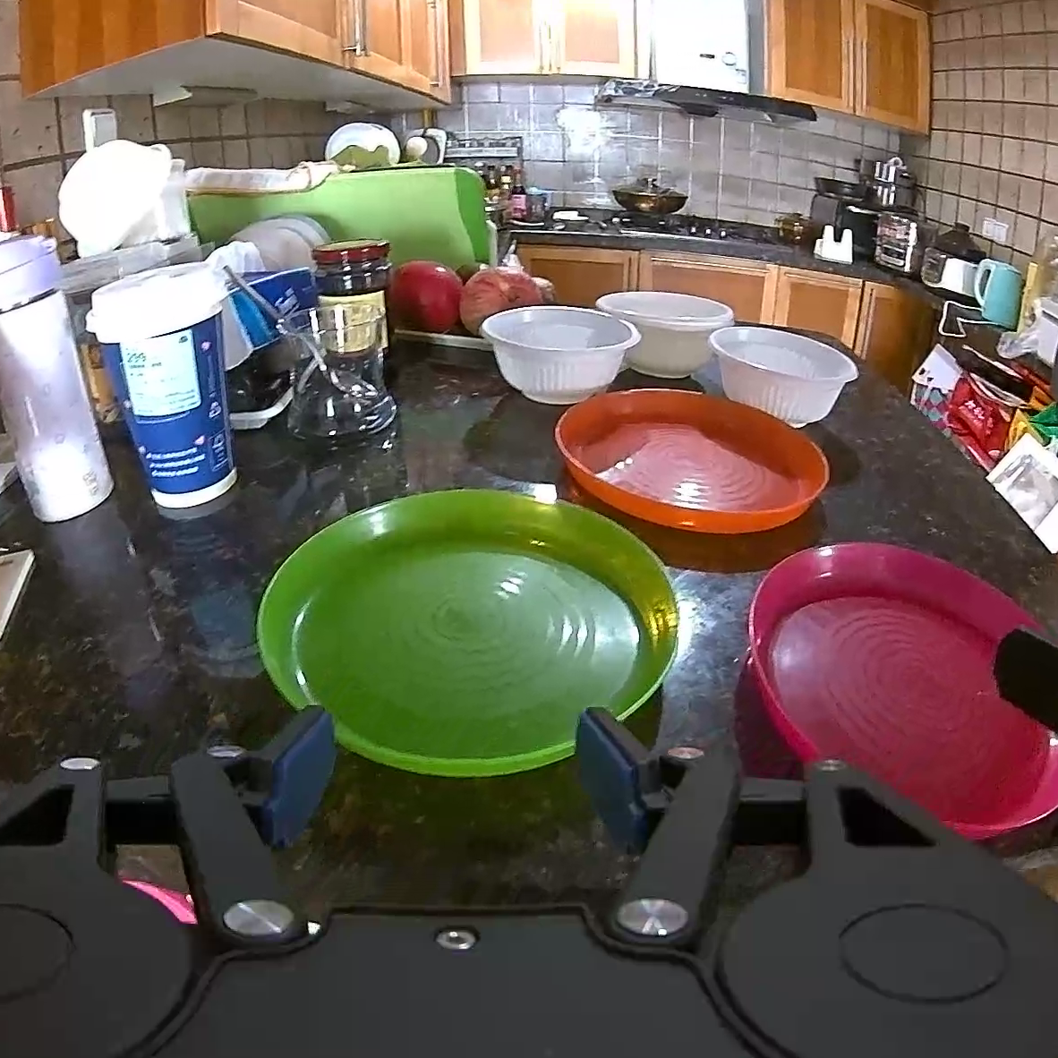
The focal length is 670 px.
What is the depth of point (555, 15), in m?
2.099
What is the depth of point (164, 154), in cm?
49.7
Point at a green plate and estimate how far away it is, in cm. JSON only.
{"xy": [466, 627], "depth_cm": 31.6}
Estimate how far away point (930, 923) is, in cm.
4.8
